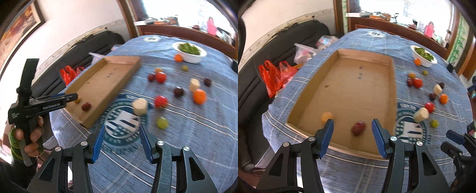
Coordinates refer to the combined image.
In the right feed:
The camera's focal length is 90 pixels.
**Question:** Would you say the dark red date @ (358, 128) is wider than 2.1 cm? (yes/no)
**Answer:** yes

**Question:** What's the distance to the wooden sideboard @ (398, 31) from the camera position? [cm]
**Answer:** about 62.3 cm

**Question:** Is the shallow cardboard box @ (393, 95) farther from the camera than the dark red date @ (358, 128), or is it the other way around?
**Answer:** the shallow cardboard box

